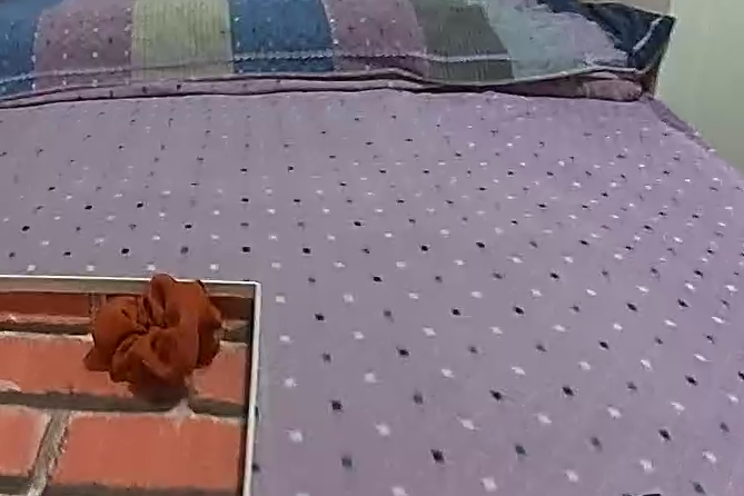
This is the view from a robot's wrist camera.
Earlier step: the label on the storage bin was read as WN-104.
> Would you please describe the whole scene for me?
A rust-coloured scrunchie rests on a flat, brick-patterned surface with a pale edge, at the lower left. Beneath it is a light purple cloth dotted with small dark and white marks. At the back there is a fabric item with multicoloured patches, and a pale wall is visible at the upper right.
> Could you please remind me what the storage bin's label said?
The storage bin's label said WN-104.
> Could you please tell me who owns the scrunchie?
Can't tell from the photo.
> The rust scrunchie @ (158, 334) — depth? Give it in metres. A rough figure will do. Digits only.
0.42
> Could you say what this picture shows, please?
The picture shows a rust-coloured scrunchie on a brick-patterned surface, set on a purple spotted cloth with patchwork-style fabric behind it.
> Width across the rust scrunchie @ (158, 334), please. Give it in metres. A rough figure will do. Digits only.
0.09
